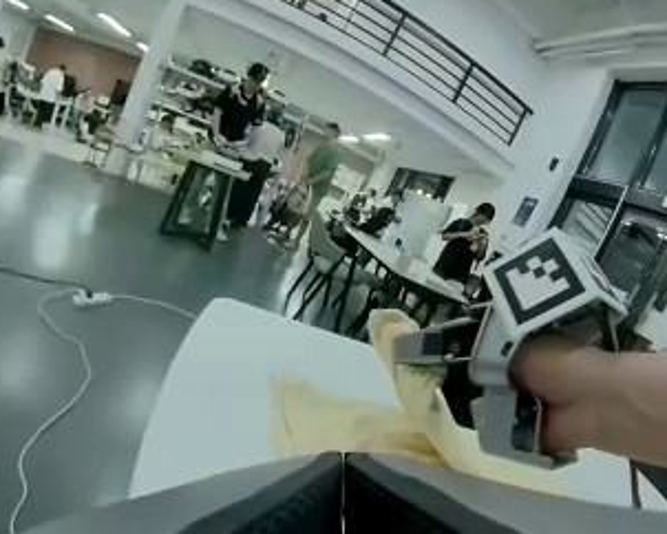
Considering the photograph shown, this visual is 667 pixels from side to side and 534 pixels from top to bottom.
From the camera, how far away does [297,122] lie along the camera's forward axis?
14.631 feet

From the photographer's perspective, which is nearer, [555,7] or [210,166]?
[210,166]

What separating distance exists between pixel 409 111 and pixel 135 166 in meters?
4.02

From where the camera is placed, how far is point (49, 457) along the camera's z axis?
0.77 m

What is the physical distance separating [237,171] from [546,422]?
302.3cm

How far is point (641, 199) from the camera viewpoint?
3200mm

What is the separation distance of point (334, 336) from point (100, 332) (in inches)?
52.76

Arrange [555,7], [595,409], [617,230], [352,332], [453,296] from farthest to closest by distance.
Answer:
[555,7]
[617,230]
[352,332]
[453,296]
[595,409]

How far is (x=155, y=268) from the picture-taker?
7.283ft

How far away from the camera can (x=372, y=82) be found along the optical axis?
4354 millimetres

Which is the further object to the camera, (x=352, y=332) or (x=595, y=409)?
(x=352, y=332)

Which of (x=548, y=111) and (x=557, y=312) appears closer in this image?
(x=557, y=312)

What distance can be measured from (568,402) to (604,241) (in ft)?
15.44

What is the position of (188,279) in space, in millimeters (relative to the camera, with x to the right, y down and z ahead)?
(-1037, 79, 2292)

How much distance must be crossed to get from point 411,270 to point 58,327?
1.92m

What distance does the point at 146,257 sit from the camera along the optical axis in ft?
7.60

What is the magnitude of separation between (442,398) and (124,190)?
4222mm

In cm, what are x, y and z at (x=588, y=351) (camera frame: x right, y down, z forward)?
(17.0, 5.5, 18.6)

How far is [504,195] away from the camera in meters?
5.12

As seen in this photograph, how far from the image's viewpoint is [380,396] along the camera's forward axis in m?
0.53

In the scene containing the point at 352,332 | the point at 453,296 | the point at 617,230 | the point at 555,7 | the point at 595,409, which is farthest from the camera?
the point at 555,7

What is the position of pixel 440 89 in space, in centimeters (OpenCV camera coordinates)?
(163.6, -277.9, 475.3)

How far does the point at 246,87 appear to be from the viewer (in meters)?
2.87
